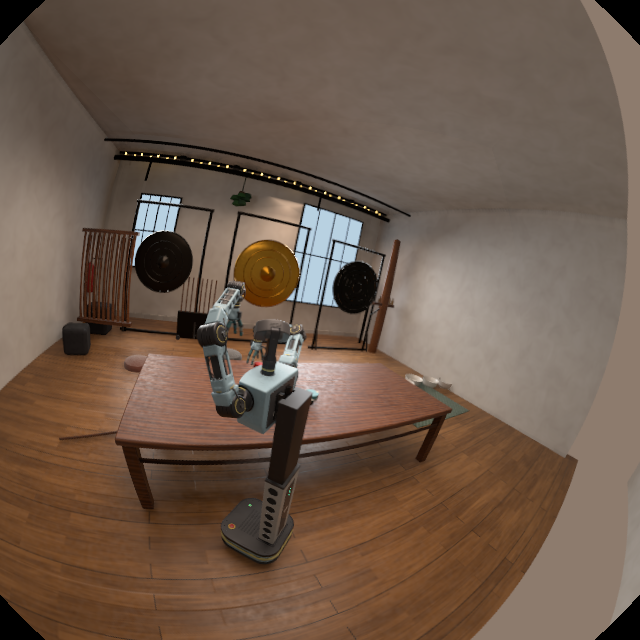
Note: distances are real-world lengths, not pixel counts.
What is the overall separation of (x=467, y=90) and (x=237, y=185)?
18.868ft

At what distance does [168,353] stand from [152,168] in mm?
4742

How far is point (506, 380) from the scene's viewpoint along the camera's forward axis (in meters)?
3.91

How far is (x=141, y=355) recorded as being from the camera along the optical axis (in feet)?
11.47

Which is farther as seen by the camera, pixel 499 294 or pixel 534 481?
pixel 499 294

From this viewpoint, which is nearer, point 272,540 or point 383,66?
point 272,540

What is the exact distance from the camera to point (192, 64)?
1.62 meters

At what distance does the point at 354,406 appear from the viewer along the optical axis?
2.25 m

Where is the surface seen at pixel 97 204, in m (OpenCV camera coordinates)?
(-5.083, -2.639, 3.786)

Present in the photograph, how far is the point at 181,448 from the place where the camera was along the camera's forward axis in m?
1.26

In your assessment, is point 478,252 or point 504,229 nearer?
point 504,229

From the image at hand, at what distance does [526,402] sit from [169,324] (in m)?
8.05

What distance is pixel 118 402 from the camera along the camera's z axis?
7.670 feet

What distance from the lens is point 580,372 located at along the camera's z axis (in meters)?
2.57

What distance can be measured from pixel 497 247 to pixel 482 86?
3.67 m

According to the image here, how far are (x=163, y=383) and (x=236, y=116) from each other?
3964 mm

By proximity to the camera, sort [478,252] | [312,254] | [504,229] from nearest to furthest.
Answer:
[504,229] → [478,252] → [312,254]

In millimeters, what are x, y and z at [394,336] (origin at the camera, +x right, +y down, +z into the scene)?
(2106, 467, 6966)

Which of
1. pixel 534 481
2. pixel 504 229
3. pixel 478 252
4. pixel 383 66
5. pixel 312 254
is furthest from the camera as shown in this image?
pixel 312 254

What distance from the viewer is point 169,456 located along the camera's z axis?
6.269 ft

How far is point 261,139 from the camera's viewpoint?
3.82 metres

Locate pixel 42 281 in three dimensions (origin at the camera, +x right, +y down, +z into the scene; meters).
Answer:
(-4.526, -0.628, 2.310)

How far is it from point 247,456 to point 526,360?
15.769 ft
